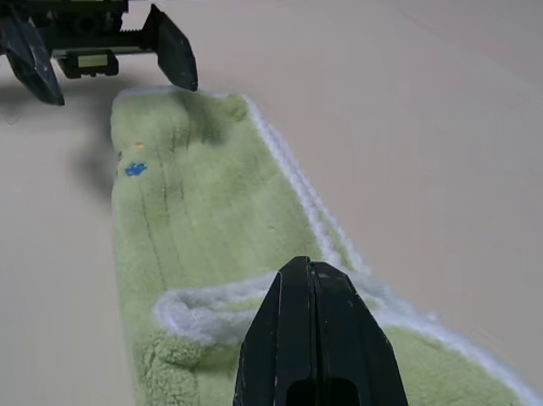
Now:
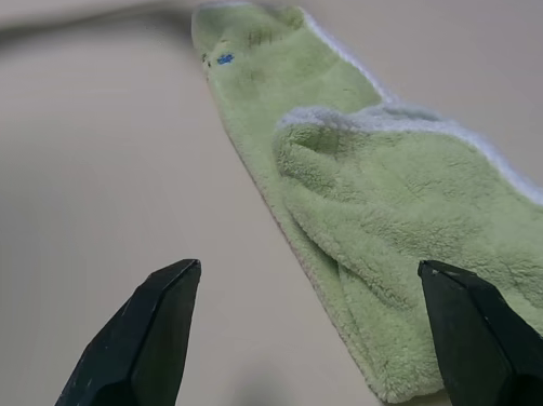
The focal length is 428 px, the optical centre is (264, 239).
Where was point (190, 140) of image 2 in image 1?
[68, 283]
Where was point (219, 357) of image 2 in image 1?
out of view
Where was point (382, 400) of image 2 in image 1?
out of view
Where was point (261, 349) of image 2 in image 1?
out of view
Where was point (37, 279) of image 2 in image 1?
out of view
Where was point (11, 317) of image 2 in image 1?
out of view
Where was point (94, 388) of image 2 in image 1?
on the gripper
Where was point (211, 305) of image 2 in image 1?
out of view
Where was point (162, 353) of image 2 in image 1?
on the gripper
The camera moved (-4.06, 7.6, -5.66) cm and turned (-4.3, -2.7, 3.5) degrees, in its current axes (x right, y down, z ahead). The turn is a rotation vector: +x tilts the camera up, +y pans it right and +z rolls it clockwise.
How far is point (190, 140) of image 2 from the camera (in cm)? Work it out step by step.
Same point in image 1: (68, 283)
Lens distortion: small
Without the rotation = (68, 283) rotated by (4.3, 2.7, -3.5) degrees = (95, 261)
Disparity in y = 261 - 140 = 121 px
Pixels from centre = 261 - 239 = 22 px
Depth = (focal length · move down - pixels from centre · move ahead) / disparity = (428 · 7.6 - 22 · (-5.66)) / 121 = (3252.8 - (-124.52)) / 121 = 3377.32 / 121 = 27.9 cm
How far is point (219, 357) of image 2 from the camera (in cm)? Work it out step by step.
Same point in image 1: out of view, so can't triangulate
Depth ≈ 17.5 cm
